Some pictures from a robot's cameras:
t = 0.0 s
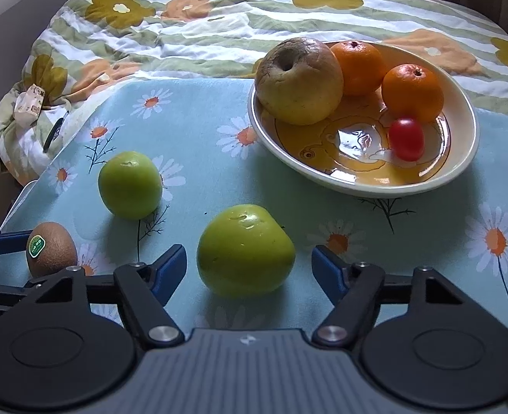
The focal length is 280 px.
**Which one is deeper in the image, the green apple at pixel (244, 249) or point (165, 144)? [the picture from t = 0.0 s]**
point (165, 144)

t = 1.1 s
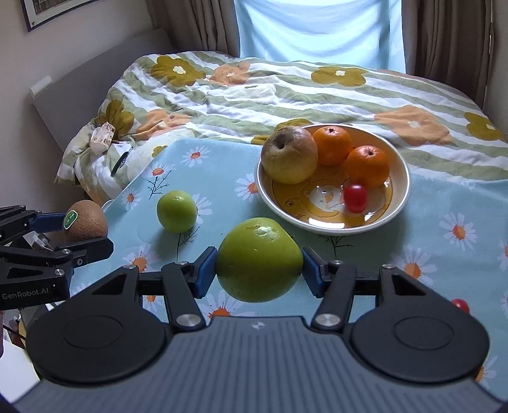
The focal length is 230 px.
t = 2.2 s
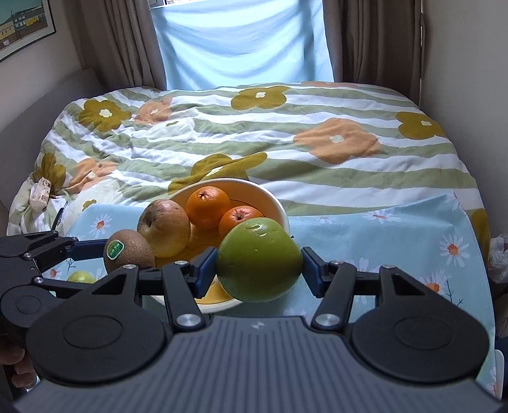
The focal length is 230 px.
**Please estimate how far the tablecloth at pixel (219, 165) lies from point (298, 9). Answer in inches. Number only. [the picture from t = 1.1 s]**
55.5

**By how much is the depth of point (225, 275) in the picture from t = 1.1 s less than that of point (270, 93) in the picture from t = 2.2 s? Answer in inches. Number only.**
35.8

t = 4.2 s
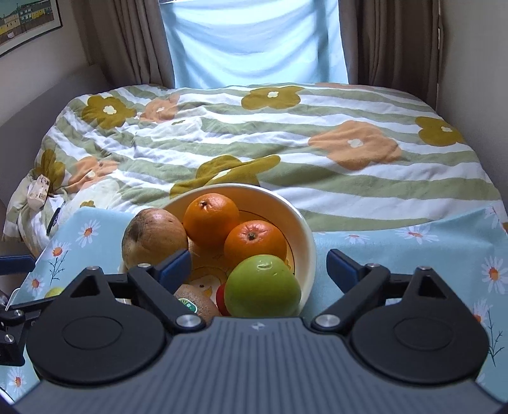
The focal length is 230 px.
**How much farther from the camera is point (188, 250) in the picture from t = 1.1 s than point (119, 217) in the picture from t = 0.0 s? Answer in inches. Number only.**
1.9

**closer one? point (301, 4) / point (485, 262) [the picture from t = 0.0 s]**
point (485, 262)

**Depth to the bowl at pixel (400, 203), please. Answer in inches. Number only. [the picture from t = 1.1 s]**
8.9

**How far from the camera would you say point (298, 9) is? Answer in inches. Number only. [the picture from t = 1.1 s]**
45.2

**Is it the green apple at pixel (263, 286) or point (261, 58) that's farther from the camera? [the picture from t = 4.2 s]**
point (261, 58)

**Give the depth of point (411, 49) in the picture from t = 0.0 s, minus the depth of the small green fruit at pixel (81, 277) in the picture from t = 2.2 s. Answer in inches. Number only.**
13.6

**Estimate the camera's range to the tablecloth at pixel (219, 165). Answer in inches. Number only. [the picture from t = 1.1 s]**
14.9

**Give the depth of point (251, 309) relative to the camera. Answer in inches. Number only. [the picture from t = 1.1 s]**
8.6

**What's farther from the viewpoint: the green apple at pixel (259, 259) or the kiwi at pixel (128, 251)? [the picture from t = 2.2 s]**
kiwi

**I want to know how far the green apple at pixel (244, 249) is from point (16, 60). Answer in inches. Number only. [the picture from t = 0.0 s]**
51.6

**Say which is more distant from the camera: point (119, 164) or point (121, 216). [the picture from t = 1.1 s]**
point (119, 164)

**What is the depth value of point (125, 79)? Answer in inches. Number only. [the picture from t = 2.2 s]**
51.9

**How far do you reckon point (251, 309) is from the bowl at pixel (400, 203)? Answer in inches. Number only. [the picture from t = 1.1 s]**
7.7

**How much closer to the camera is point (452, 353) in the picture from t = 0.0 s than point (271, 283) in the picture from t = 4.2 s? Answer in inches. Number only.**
4.2

